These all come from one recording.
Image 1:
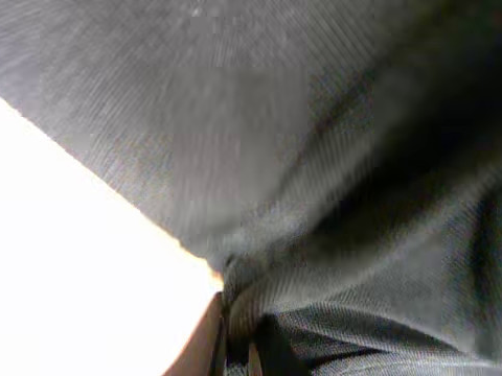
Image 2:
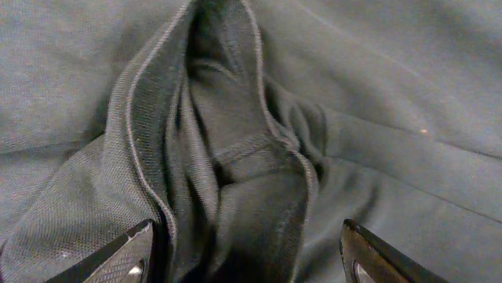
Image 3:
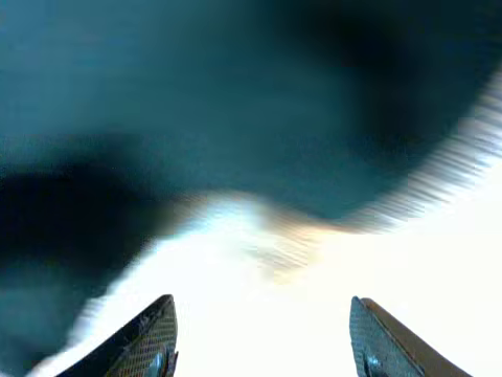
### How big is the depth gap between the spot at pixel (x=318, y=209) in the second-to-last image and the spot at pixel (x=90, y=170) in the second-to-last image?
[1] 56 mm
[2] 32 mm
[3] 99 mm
[2]

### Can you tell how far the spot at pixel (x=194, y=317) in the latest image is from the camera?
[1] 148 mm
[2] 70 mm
[1]

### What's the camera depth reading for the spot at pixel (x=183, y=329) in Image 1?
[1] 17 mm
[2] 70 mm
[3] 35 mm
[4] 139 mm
[4]

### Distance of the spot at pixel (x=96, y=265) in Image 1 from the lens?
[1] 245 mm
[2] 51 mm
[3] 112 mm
[3]

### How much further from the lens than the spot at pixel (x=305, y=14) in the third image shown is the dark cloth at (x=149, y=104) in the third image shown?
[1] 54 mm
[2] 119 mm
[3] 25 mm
[3]

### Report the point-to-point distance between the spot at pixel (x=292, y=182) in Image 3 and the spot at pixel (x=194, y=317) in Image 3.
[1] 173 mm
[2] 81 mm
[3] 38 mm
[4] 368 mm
[2]

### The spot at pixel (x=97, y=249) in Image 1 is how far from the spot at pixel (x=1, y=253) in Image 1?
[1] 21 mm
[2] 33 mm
[2]

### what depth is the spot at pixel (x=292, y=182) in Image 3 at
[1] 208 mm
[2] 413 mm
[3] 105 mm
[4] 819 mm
[3]

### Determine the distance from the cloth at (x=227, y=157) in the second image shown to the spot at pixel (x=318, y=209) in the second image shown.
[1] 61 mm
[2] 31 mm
[1]

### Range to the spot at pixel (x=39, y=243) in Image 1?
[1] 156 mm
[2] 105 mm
[2]

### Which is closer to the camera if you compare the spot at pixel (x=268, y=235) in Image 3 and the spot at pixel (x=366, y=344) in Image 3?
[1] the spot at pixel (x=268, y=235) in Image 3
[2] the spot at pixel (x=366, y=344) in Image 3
[2]

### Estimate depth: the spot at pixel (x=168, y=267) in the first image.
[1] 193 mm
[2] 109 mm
[2]

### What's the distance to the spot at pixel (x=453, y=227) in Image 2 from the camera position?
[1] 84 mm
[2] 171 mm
[2]

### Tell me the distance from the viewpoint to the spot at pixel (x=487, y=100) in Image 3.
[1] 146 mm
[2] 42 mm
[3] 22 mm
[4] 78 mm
[4]

